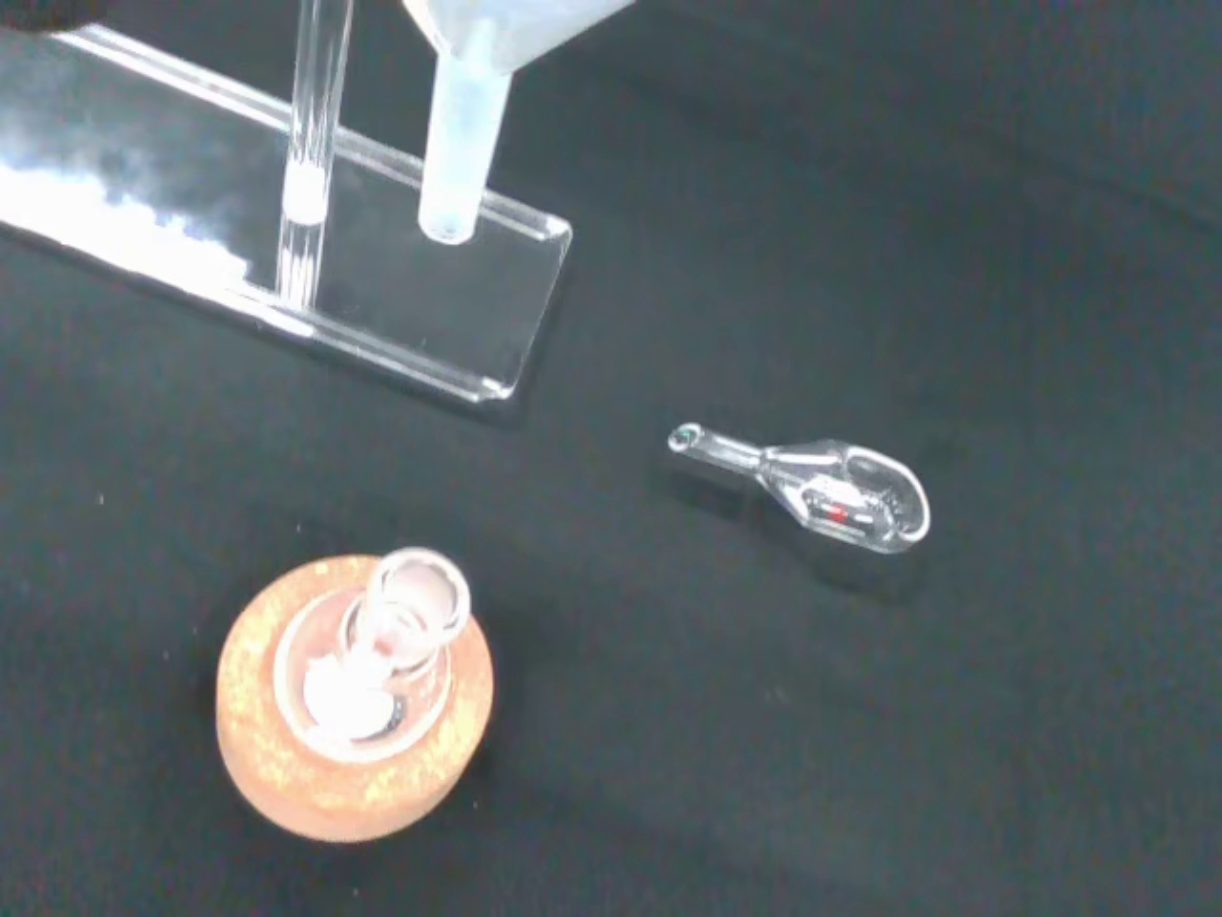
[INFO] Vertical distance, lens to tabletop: 14 inches
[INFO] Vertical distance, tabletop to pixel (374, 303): 0 inches
